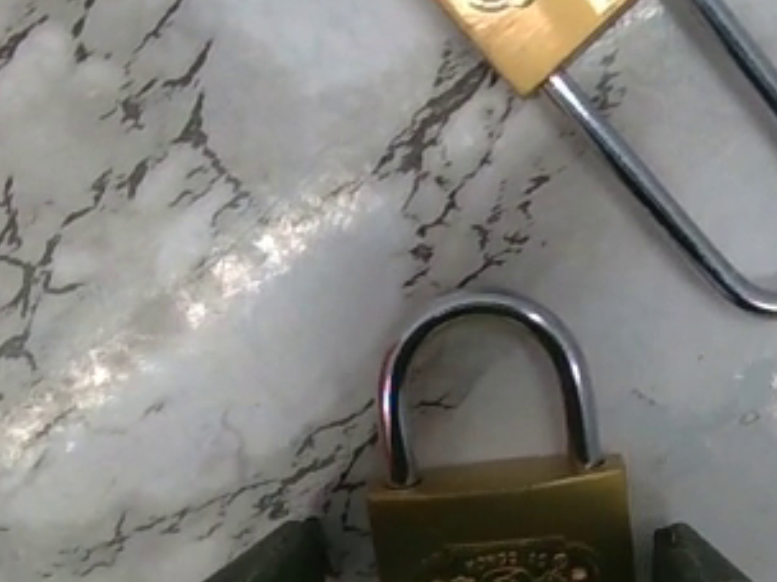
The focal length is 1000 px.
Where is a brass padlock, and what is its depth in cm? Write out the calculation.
Location: (504, 557)
Edges: (368, 503), (624, 475)
Apparent size = √((624 − 368)² + (503 − 475)²) = 258 px
True size ≈ 3.6 cm
Depth = focal length × true size / apparent size = 1000 × 3.6 / 258 = 14.0 cm
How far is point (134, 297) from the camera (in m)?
0.143
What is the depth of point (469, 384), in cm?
14.6
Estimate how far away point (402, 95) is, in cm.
13.5
